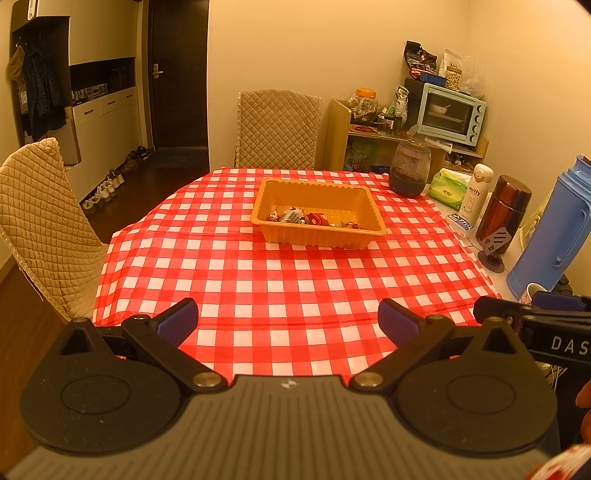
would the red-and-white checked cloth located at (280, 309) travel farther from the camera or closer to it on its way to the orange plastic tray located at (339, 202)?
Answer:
Farther
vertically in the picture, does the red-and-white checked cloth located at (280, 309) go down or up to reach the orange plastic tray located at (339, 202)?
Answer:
Up
